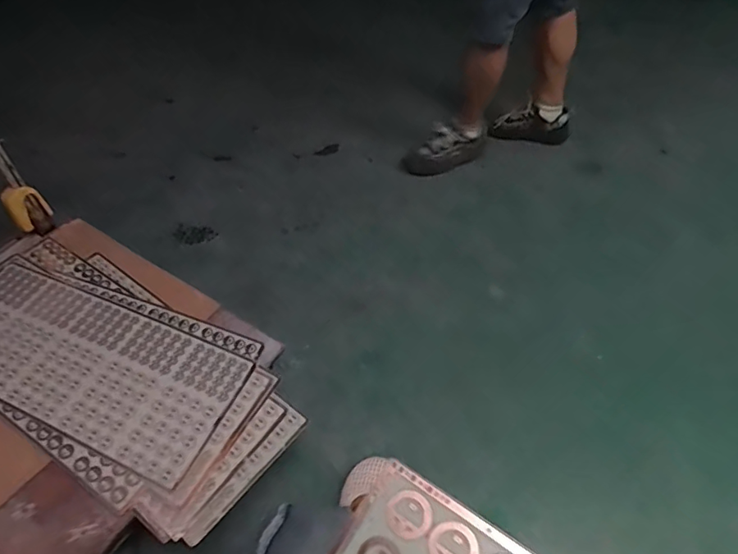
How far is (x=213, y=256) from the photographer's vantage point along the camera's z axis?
1.334 meters

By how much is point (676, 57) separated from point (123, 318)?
2257 millimetres

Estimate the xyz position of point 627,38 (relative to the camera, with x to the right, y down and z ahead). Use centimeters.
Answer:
(101.4, -94.4, 221.7)

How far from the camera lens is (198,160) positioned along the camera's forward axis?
1.588 m

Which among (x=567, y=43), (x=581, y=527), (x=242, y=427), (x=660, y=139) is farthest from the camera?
(x=660, y=139)

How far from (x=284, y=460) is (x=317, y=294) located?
1.360 ft

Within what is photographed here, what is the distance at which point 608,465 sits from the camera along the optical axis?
1000 millimetres

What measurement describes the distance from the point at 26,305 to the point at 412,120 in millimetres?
1384

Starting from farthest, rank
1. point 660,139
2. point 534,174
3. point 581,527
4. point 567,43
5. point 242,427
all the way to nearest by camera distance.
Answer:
point 660,139 > point 534,174 > point 567,43 > point 581,527 > point 242,427

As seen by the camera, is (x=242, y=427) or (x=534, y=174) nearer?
(x=242, y=427)

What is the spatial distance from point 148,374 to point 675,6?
2526mm

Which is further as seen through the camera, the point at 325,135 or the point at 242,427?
the point at 325,135

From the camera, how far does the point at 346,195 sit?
1.561 meters

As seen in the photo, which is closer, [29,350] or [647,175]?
[29,350]

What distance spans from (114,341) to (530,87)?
1347 mm

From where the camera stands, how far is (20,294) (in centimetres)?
94.7

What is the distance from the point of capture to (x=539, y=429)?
1.058 metres

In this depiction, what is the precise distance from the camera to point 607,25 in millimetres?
2245

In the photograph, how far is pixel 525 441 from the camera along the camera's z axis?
104.8cm

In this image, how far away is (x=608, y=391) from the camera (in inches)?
42.78

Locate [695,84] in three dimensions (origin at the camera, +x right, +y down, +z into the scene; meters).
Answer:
(1.191, -0.710, 2.085)

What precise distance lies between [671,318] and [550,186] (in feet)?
1.921

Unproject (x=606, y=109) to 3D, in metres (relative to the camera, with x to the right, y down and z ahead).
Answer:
(0.803, -0.573, 1.905)
